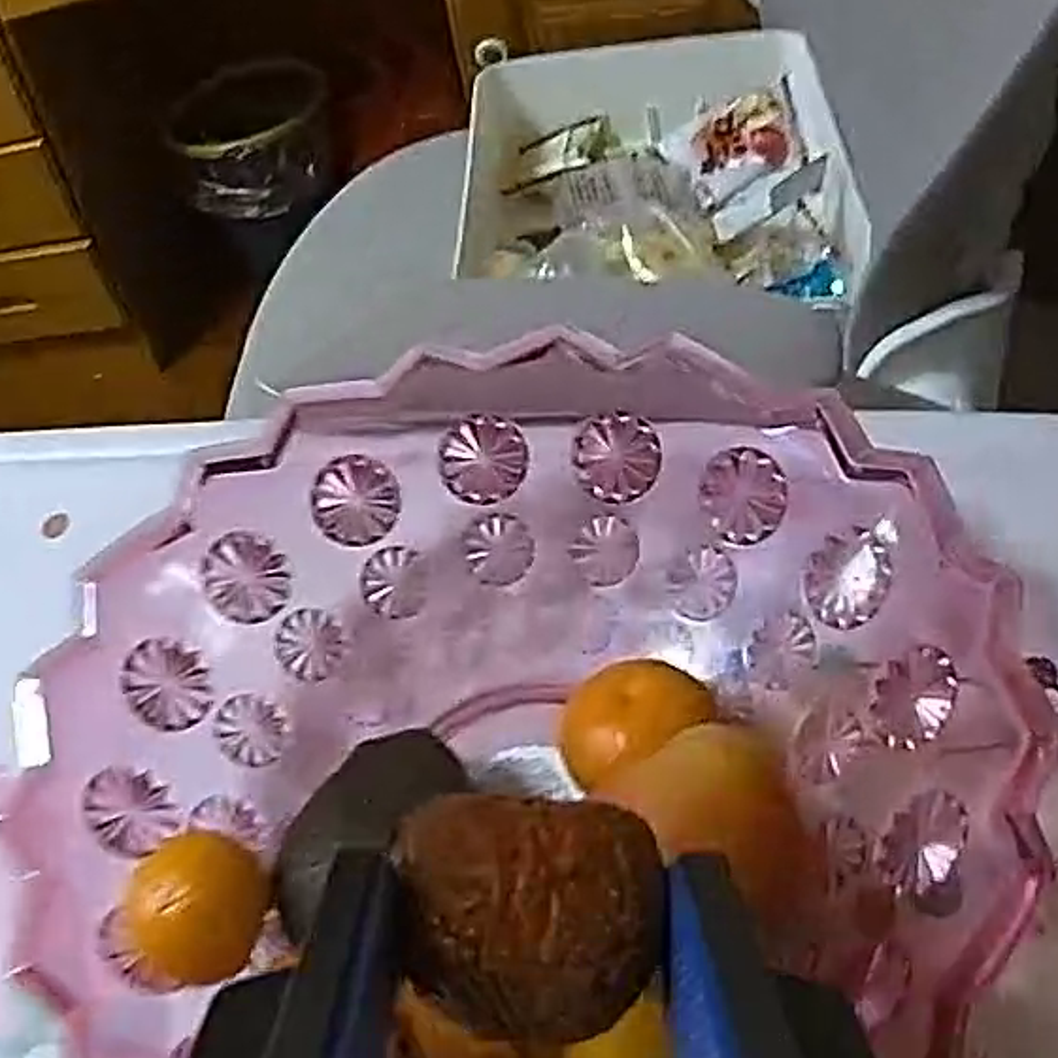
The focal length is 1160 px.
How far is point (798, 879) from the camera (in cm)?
26.2
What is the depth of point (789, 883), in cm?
26.0
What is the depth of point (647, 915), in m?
0.11
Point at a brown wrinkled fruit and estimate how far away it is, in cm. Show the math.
Pixel: (538, 904)
Edge pixels: (529, 802), (529, 1043)
Size in pixels = 1043 - 802 = 241 px
Real size ~ 2.5 cm
Depth = focal length * real size / size in pixels = 1160 * 2.5 / 241 = 12.0 cm
